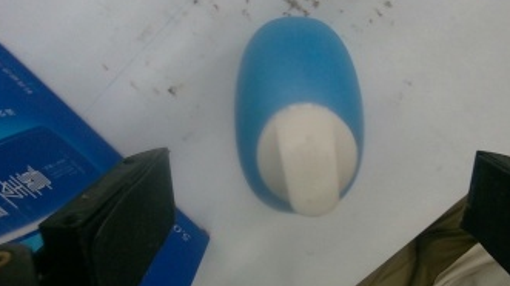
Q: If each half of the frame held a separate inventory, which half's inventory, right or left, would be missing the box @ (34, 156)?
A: right
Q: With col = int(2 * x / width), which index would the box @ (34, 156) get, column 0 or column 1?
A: column 0
